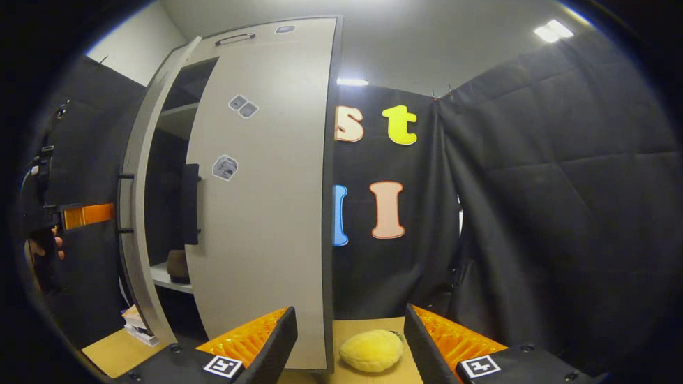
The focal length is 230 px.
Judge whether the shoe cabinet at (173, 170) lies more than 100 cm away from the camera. No
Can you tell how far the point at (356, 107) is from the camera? 111.2 cm
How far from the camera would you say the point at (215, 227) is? 30.3 cm
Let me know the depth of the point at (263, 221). 32.5 cm
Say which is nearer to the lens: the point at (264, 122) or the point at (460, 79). The point at (264, 122)
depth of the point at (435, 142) 113.6 cm
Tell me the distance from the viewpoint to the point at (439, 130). 114.5 cm
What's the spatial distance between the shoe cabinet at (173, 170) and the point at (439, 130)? 127.2 cm
